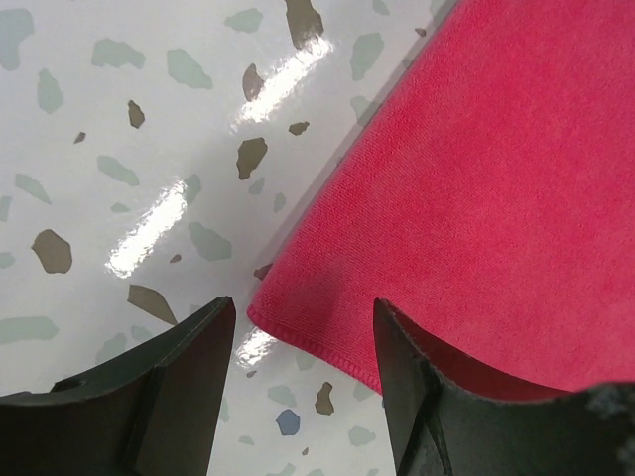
Give me the depth of the pink towel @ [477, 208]. -> about 7 inches
Sideways distance, fingertips to the pink towel? -> right 3 inches
